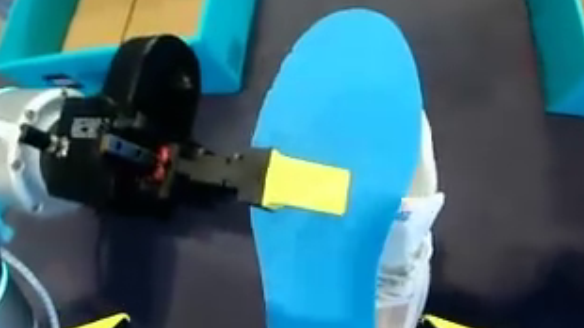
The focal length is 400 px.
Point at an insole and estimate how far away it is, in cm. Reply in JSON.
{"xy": [345, 97], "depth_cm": 20.5}
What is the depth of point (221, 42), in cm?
43.7
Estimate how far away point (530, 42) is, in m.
0.443
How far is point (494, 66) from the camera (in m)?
0.450
